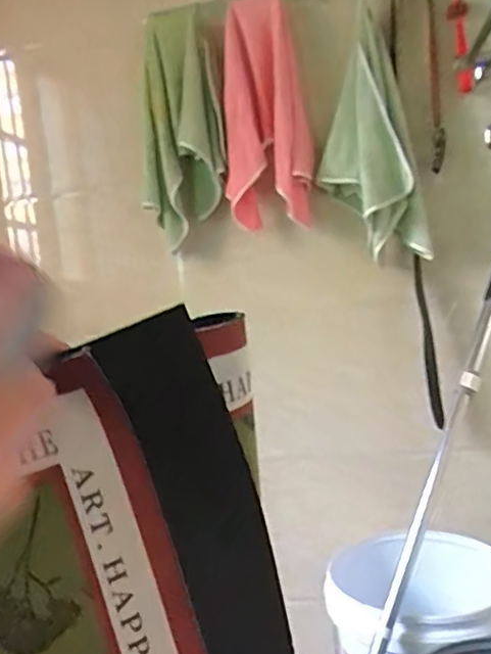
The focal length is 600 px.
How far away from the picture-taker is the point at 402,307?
1.098m

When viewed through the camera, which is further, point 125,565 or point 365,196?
point 365,196

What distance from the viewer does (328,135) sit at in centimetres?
103.4

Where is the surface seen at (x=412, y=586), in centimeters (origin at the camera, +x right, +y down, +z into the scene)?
(30.0, 46.5, 107.0)

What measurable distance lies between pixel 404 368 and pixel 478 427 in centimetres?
17.8

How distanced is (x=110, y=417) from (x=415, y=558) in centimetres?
93.9

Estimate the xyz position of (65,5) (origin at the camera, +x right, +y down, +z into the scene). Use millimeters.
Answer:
(-394, -704, 1322)

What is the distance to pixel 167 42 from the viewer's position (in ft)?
3.607

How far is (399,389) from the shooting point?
3.783ft

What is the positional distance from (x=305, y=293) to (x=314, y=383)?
0.590 feet

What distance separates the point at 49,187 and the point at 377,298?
1.403 meters

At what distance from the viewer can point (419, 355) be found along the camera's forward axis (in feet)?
3.692

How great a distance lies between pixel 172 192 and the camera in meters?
1.134

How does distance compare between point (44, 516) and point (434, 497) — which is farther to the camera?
point (434, 497)

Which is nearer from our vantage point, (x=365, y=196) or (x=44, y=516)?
(x=44, y=516)

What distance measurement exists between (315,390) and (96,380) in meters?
0.875

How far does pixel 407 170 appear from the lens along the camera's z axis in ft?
3.342

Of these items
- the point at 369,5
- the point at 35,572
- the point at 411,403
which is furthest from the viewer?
the point at 411,403

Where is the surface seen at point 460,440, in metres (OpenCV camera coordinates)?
(0.416, 0.220, 1.164)

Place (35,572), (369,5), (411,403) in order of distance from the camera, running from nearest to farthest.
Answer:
1. (35,572)
2. (369,5)
3. (411,403)

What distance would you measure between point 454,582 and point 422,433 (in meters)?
0.266

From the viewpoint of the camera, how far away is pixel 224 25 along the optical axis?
1063mm

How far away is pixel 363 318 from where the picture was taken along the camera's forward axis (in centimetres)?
114.1
